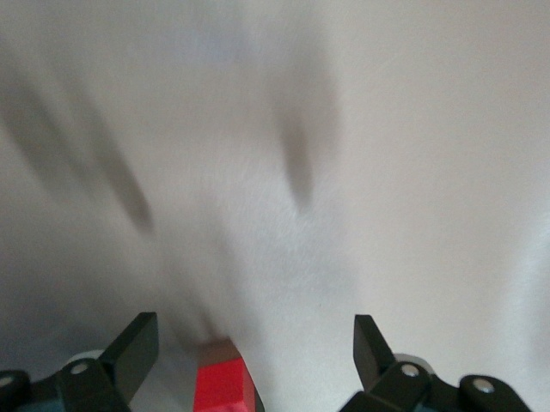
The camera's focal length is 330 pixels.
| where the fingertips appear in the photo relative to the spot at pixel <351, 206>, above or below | Below. |
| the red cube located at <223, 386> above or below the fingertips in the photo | Below. |
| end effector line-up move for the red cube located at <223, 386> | 0.026 meters left / 0.059 meters down. |
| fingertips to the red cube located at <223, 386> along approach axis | 0.049 meters. |
